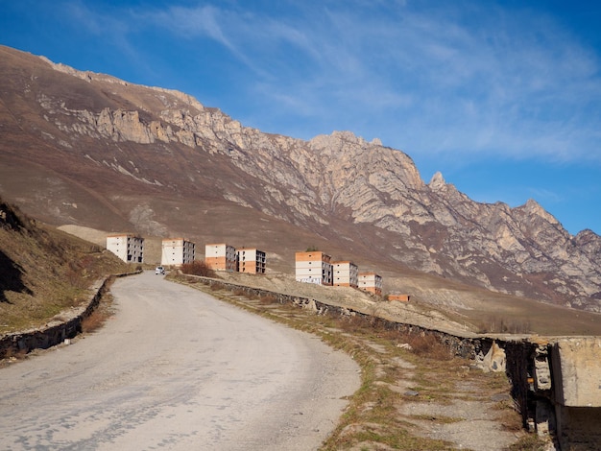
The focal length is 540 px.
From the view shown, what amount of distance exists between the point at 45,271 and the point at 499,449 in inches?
1095

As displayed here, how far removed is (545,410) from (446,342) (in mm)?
8414

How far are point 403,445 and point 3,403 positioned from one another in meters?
6.95

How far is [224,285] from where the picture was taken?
4653 cm

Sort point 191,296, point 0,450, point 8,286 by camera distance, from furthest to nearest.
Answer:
point 191,296, point 8,286, point 0,450

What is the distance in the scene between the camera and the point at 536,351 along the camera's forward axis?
6.88m

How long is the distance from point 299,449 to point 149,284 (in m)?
41.6

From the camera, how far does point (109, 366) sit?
44.6 feet

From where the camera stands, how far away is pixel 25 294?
22391mm

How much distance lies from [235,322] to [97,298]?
9.64 metres

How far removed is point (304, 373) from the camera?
13.4 metres

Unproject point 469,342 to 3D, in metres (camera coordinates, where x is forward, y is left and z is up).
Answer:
(13.85, -4.35, -3.00)

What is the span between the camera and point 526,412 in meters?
7.43

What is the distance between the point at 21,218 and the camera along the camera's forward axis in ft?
116

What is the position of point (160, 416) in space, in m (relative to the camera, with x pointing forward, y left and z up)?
(8.79, 2.28, -3.12)

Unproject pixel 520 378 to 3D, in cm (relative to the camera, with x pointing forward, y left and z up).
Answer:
(782, -320, -222)

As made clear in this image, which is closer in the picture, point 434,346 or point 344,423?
point 344,423

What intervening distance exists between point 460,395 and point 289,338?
35.3 feet

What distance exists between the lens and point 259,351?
16.7 m

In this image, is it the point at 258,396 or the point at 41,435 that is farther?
the point at 258,396

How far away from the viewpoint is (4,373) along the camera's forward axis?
1244 centimetres

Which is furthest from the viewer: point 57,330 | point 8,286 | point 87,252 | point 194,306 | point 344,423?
point 87,252
